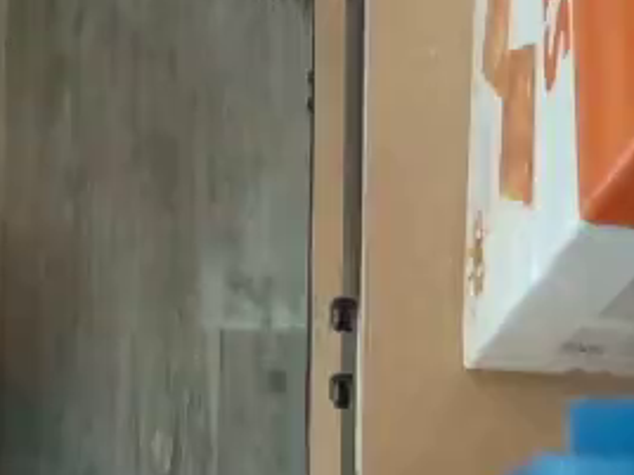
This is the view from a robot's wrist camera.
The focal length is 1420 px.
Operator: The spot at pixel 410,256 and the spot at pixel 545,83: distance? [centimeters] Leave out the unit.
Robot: 11.0
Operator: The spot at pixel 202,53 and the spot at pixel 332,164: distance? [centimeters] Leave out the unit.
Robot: 15.7
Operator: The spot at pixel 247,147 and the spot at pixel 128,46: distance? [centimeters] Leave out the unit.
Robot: 11.7
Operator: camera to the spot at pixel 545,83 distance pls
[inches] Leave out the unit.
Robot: 8.7
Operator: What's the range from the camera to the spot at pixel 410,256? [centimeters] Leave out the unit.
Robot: 32.7
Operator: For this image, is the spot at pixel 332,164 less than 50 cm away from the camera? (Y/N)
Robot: N
